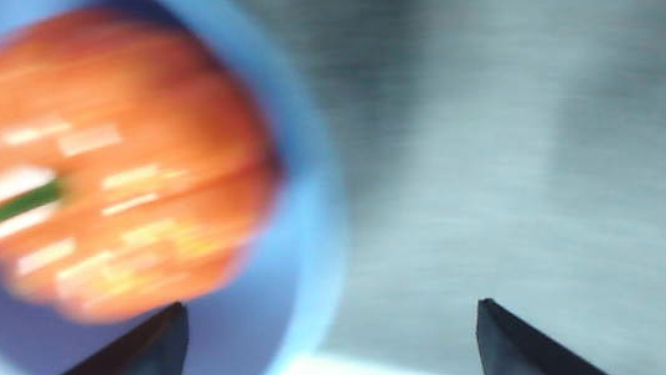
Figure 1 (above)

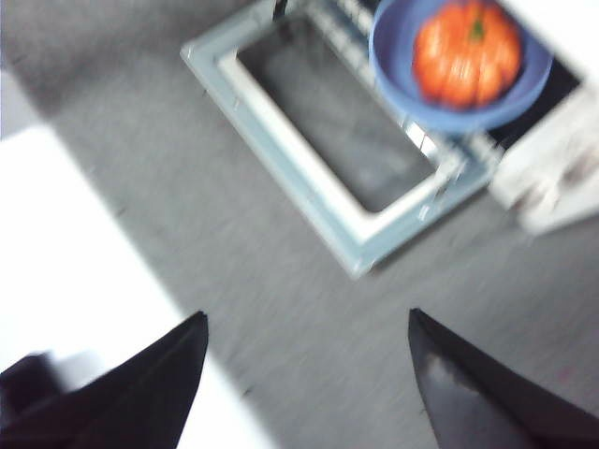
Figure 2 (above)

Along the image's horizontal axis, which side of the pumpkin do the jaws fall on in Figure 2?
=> Left
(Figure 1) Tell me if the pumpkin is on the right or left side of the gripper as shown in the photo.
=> Left
